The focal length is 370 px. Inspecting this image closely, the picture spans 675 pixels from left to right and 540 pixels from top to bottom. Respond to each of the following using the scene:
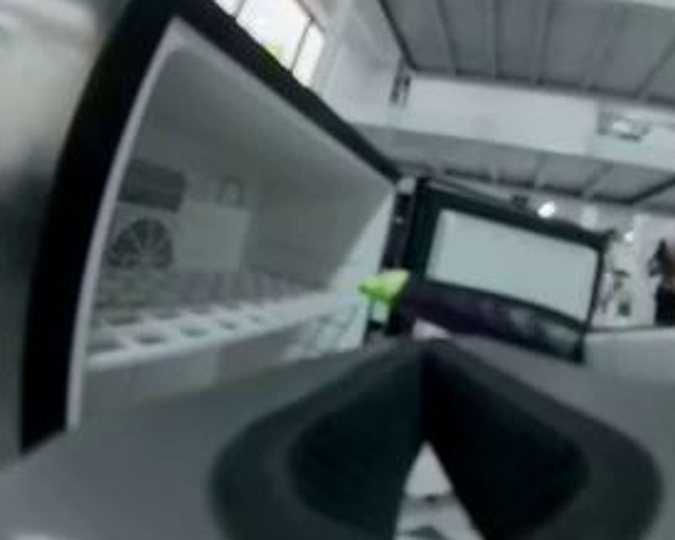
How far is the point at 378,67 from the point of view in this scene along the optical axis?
424.6 cm

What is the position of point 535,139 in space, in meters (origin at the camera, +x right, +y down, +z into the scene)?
(0.406, -0.255, 0.657)

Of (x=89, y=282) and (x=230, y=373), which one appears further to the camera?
(x=230, y=373)

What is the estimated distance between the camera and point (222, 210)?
503 mm

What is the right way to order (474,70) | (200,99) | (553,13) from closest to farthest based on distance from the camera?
(200,99) → (553,13) → (474,70)

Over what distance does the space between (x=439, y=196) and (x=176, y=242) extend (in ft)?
1.09

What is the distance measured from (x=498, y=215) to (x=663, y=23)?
0.80 meters

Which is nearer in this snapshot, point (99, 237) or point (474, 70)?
point (99, 237)

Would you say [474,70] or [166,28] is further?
[474,70]

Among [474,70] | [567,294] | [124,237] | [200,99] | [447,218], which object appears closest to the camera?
[200,99]

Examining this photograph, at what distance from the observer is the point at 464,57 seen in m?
1.14

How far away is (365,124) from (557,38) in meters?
0.69

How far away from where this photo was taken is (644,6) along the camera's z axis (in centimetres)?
53.3

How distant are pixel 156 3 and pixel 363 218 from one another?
14.94 inches

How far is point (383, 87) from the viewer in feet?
14.09

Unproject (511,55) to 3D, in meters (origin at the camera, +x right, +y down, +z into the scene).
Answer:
(0.586, -0.720, 1.028)

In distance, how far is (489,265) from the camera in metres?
0.51

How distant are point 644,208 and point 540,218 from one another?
880 millimetres

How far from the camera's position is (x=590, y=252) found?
568mm

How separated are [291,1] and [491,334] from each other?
607.0cm

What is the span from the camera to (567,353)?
189mm

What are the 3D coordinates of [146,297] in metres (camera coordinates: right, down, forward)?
(-0.147, 0.026, 0.293)

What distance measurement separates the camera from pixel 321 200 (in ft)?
1.66
